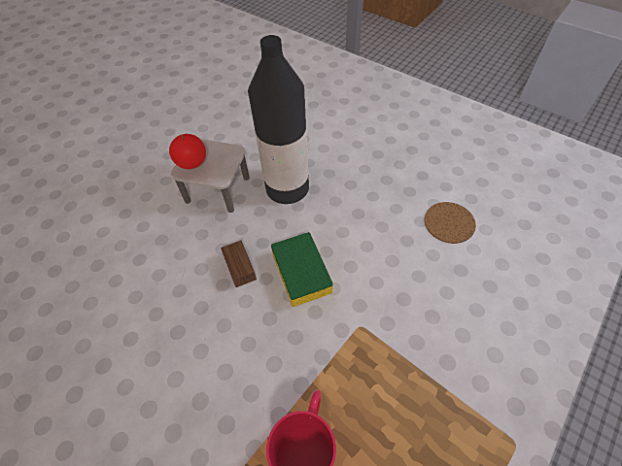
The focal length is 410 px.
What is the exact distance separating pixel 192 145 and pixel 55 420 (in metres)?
0.470

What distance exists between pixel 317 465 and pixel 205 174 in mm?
504

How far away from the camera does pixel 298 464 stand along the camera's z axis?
54.4cm

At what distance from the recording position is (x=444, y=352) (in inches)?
24.69

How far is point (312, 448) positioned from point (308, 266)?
26.9cm

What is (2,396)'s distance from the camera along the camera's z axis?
0.608m

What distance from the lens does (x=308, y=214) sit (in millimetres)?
786

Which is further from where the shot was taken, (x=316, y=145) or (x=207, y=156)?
(x=316, y=145)

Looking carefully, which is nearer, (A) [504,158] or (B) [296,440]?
(B) [296,440]

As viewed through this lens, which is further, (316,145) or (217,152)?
(316,145)

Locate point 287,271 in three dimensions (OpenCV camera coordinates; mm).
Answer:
(-40, 64, 677)

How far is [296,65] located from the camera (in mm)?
1061

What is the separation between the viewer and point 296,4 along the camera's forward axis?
2.503 meters

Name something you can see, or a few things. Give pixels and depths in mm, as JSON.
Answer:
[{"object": "coaster", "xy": [450, 222], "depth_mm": 760}, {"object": "sponge", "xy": [301, 269], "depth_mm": 679}, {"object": "mug", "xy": [302, 439], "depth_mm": 561}, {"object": "bottle", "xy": [280, 124], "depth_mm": 637}]

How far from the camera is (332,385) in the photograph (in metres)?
0.603

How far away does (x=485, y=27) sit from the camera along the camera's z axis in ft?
7.540

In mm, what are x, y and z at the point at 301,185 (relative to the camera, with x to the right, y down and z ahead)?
(-18, -90, 776)

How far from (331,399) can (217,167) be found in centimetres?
44.5
